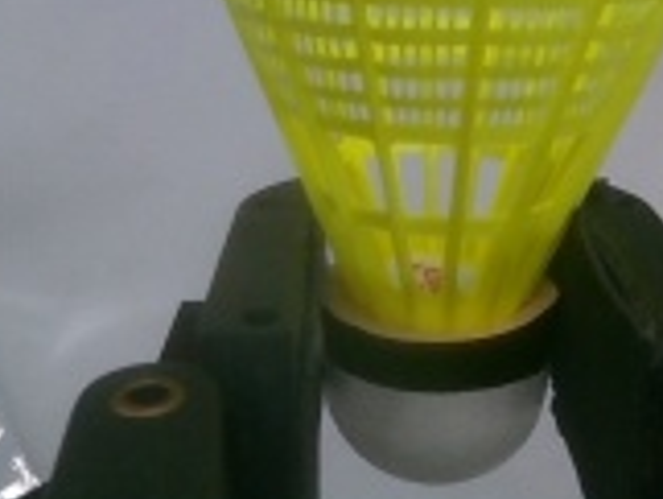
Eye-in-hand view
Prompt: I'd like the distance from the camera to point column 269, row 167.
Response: 344 mm.

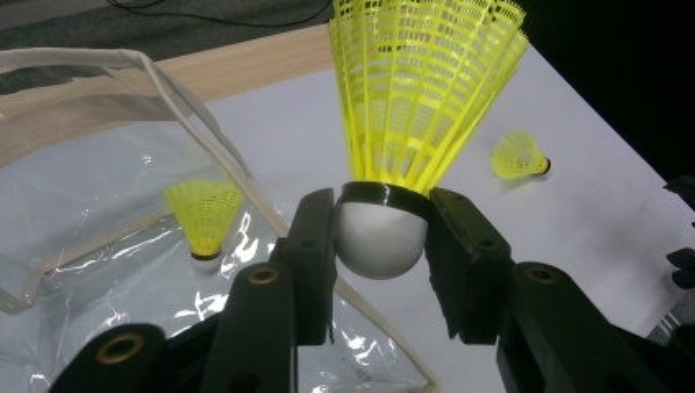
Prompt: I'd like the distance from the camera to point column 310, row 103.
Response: 460 mm.

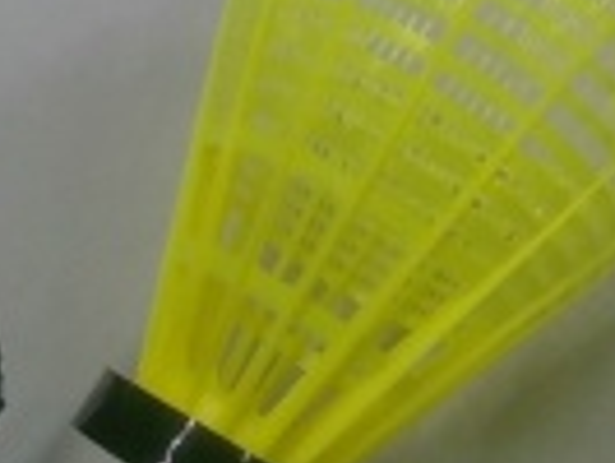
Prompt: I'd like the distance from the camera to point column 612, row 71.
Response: 86 mm.

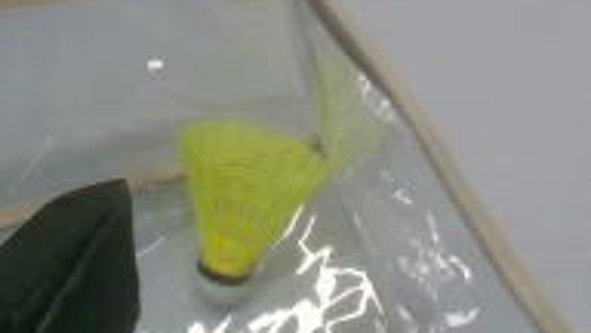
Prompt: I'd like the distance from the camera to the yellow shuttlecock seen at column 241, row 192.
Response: 287 mm.

